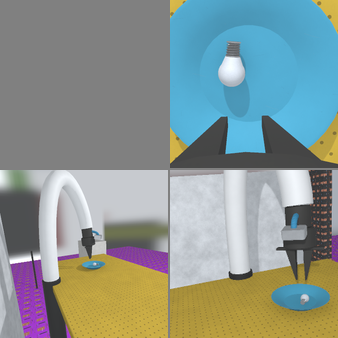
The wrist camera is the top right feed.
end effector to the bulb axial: 3.6cm.
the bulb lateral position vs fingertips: Left: 0.9cm.
